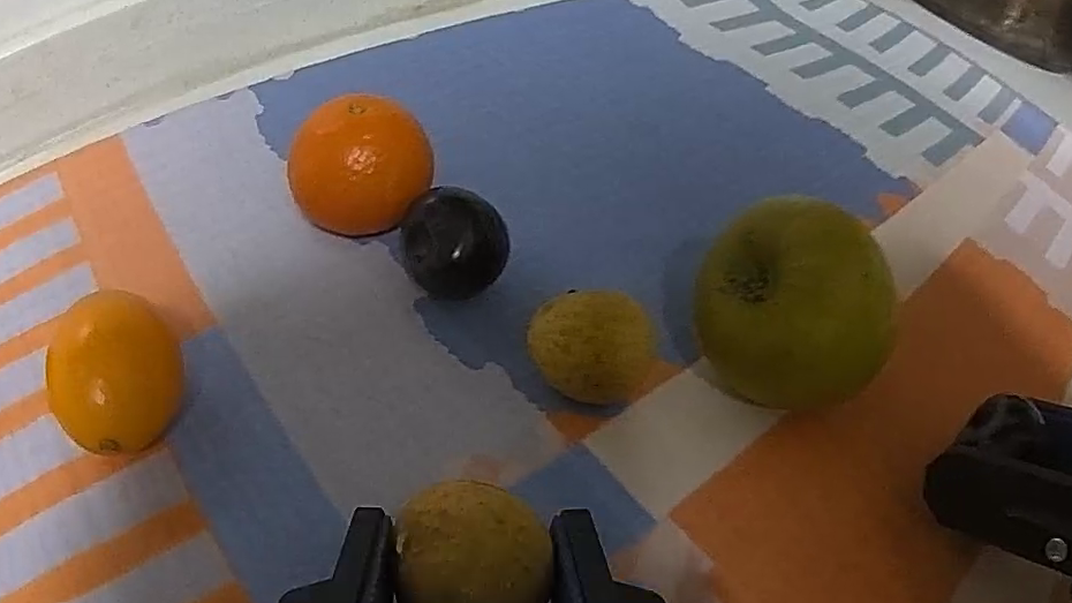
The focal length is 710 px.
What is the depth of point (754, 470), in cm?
14.9
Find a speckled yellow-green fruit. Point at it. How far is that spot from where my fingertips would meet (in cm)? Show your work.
Where the fingertips would meet: pixel (469, 533), depth ≈ 13.1 cm
Speckled yellow-green fruit: pixel (474, 582), depth ≈ 9.9 cm
Ahead = object depth − fingertip depth = 9.9 − 13.1 = -3.2 cm
Right of the fingertips ≈ 0.1 cm
Down from the fingertips ≈ -0.1 cm
Total distance = √(ahead² + right² + down²) = √((-3.2)² + 0.1² + (-0.1)²) = 3.2 cm
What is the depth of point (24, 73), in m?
0.204
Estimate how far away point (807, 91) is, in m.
0.269
